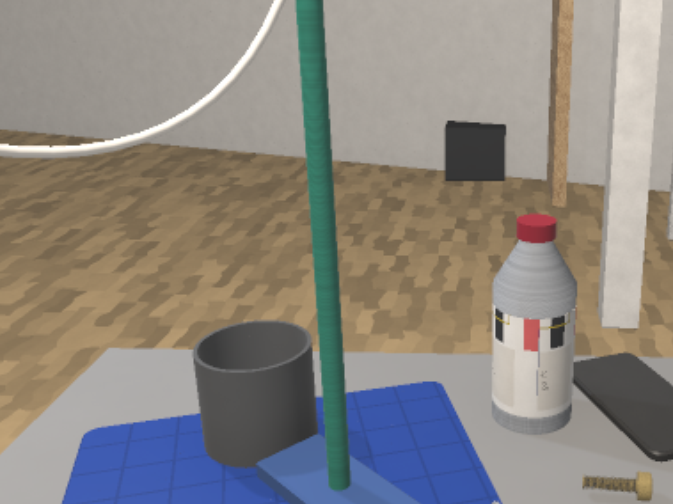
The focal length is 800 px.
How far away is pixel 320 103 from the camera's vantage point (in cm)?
45.0

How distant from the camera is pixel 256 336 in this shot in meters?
0.651

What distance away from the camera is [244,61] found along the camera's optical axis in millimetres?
423

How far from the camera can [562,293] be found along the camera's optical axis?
1.853 ft

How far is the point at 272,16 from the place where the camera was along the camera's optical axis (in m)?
0.425

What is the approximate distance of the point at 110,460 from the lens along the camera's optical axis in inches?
24.50

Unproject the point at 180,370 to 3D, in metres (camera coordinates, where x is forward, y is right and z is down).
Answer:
(0.749, -0.136, 0.105)

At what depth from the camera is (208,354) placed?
63.1 centimetres

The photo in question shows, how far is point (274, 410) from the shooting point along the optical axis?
1.914 ft

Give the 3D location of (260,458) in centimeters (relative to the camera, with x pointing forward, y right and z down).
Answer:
(59.3, -5.2, 14.8)

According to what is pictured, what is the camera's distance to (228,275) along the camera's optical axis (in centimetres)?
275.9
